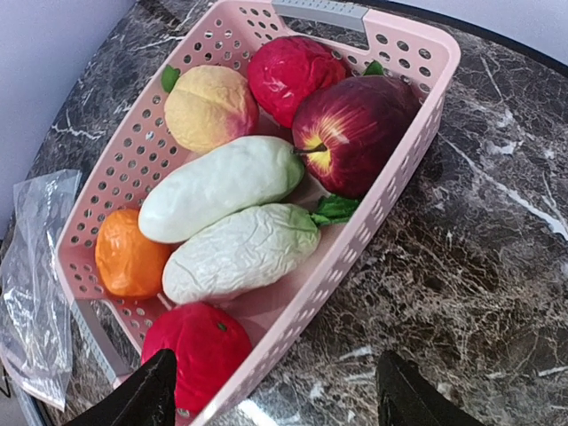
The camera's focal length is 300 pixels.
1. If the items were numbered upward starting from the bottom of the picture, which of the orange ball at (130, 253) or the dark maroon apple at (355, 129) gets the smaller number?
The orange ball
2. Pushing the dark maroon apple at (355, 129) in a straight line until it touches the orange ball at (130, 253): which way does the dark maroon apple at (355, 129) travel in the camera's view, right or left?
Left
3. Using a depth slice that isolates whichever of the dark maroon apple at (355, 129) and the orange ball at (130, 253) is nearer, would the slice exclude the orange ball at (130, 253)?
Yes
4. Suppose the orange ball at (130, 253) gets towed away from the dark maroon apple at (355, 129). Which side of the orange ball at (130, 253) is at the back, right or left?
Right
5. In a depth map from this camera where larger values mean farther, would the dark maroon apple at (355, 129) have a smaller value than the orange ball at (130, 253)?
Yes
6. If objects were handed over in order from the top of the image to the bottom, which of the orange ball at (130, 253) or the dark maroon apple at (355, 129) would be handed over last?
The orange ball
